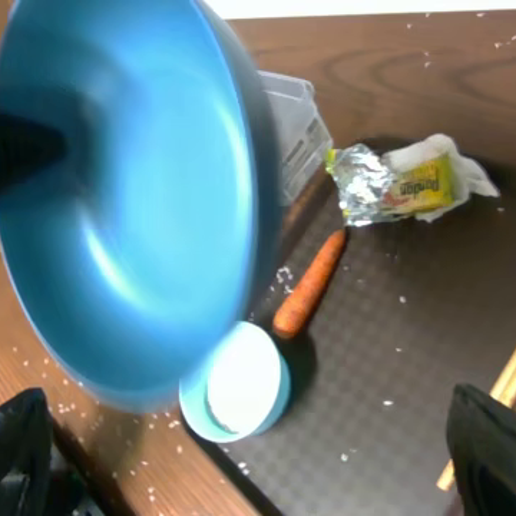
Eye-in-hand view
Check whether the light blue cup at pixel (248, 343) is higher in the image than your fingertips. yes
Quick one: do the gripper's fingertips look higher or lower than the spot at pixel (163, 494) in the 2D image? higher
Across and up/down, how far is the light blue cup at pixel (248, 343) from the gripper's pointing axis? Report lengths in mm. left: 9 / down: 220
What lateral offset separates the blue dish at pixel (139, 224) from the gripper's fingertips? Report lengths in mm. left: 64
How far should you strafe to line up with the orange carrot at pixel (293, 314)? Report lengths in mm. right: 37
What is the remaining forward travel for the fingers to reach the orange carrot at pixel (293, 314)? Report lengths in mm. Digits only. 345
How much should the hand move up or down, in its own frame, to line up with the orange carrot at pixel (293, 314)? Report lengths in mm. down: 186
